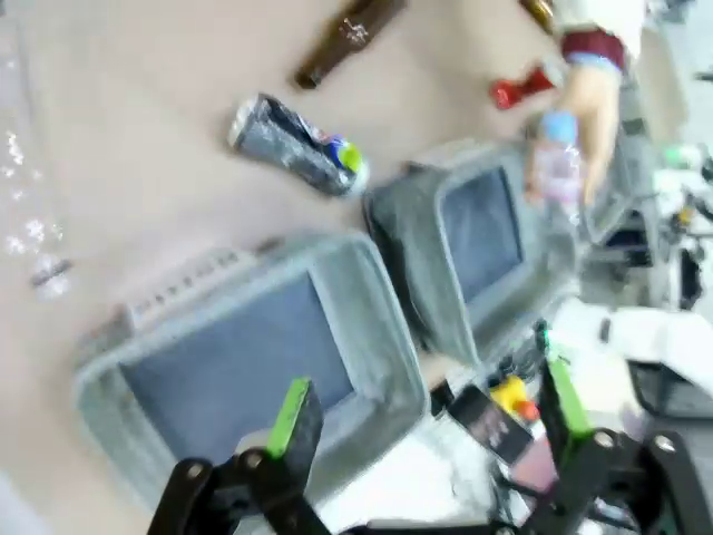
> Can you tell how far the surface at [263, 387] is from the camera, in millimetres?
Depth: 383 millimetres.
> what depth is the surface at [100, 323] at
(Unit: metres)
Looks like 0.302 metres.
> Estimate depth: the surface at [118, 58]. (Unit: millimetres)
Its depth is about 296 millimetres.
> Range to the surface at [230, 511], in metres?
Approximately 0.089 metres.
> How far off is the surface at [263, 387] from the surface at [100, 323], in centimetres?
About 16.8 centimetres, straight-line.
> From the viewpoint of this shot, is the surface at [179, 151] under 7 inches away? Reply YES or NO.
NO
